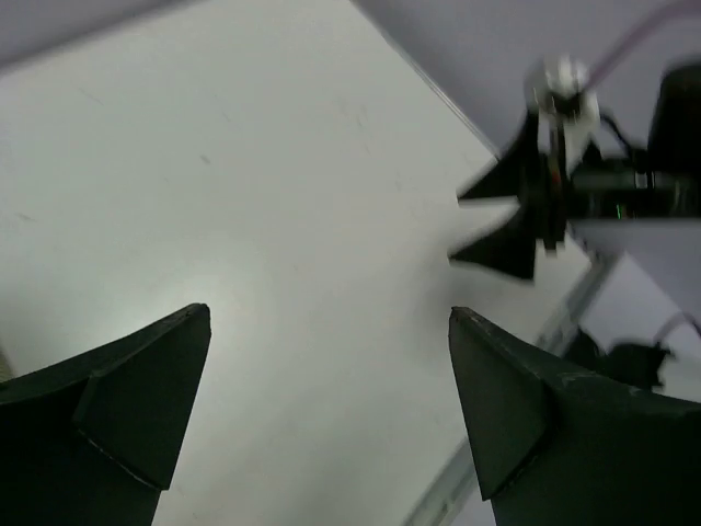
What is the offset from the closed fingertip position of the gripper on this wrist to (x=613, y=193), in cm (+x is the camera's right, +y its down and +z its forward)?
(22.7, -7.7, 19.7)

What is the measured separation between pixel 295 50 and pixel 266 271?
1.216 feet

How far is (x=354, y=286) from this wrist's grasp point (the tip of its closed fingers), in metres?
0.417

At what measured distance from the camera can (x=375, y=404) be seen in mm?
520

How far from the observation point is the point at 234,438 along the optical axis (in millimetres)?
460

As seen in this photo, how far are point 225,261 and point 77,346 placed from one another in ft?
0.591

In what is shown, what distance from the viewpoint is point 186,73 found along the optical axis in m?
0.597

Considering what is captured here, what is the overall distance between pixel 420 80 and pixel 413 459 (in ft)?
1.952

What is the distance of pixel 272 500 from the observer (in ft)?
1.481

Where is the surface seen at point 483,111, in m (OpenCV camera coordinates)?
(0.246, -0.271, 0.743)

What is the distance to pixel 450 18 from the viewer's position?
0.689m

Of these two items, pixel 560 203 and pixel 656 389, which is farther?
pixel 656 389

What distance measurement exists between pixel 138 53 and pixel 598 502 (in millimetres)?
692

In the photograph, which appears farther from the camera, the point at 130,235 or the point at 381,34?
the point at 381,34

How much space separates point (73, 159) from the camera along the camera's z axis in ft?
1.671

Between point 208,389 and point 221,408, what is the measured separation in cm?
2.5

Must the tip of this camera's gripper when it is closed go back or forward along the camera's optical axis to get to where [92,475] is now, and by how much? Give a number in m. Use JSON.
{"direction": "back", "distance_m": 0.067}

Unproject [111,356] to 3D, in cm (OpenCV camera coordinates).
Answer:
(-5.2, 2.0, 9.6)

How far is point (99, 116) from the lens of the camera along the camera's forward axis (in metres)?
0.537

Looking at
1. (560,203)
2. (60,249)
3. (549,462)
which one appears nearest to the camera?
(549,462)

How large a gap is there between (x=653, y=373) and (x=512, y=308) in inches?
7.36

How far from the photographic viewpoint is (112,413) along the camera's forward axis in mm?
89

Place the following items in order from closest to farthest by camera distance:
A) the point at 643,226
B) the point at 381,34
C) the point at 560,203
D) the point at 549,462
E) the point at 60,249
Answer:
the point at 549,462 → the point at 560,203 → the point at 60,249 → the point at 643,226 → the point at 381,34

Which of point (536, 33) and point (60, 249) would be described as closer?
point (60, 249)

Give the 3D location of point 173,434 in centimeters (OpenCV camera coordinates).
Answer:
(-4.8, 4.7, 12.1)

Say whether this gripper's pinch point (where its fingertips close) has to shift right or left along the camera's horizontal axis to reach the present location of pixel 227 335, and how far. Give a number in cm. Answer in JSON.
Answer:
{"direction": "left", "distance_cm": 12.7}

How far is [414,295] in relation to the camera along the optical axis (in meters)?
0.589
